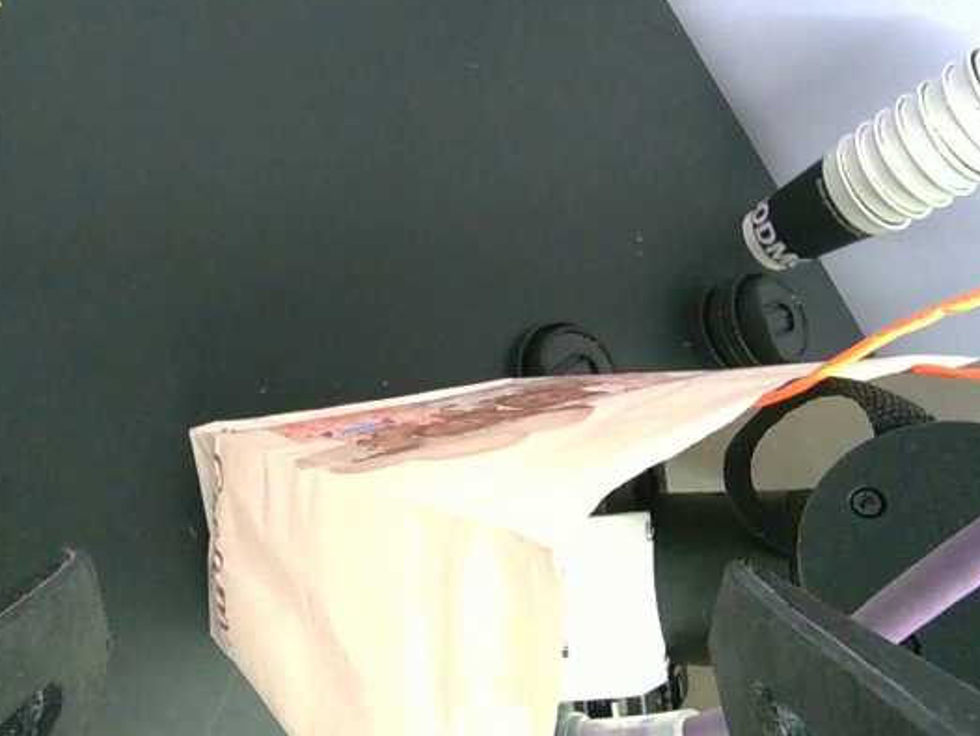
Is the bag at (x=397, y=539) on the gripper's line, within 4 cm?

No

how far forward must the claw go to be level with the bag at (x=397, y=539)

The forward offset of the bag at (x=397, y=539) from the gripper's fingertips along the approach axis is 8.0 cm.

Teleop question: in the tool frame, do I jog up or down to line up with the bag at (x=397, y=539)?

In the gripper frame, the vertical direction toward the bag at (x=397, y=539) is down.

